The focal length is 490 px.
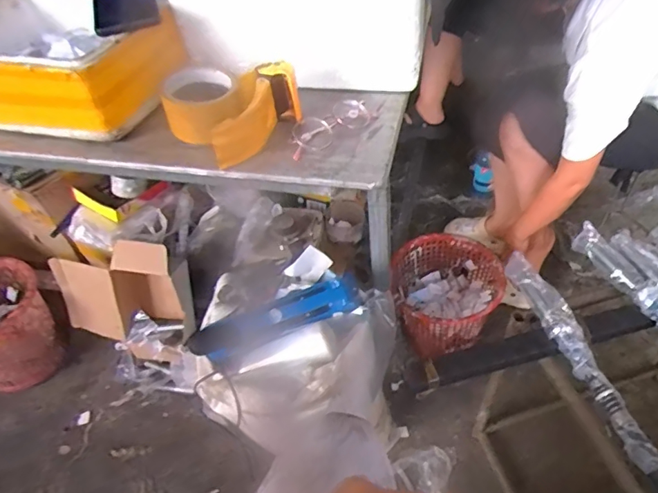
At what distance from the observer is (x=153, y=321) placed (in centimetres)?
126.9

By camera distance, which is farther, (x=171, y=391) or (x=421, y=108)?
(x=421, y=108)

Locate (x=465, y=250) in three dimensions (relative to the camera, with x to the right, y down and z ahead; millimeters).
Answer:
(357, 13, 1224)

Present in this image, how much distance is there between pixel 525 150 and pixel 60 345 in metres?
1.273

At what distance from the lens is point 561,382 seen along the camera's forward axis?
0.680 m

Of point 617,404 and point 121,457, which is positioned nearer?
point 617,404

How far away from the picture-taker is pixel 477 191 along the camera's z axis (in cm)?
166.7

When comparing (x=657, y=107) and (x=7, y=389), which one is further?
(x=7, y=389)

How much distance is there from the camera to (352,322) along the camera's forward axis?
0.913 metres

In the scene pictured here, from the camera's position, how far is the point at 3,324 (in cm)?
118.5

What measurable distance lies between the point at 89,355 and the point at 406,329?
33.61 inches

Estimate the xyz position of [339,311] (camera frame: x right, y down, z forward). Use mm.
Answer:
(23, 119, 878)

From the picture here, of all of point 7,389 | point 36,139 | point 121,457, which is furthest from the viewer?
point 7,389

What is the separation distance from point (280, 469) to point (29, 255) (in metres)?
1.275

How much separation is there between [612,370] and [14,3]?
1.421 meters

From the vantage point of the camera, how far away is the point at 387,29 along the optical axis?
2.065 feet

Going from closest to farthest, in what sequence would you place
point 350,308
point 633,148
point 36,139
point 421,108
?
point 36,139
point 350,308
point 633,148
point 421,108

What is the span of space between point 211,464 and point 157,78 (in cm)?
87.5

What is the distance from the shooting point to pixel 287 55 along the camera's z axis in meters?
0.696

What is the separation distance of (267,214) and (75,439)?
0.708 metres

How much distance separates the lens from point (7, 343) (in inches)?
48.59

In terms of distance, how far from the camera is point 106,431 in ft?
4.074

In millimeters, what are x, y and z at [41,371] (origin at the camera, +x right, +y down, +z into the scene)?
(-725, 326, 1343)
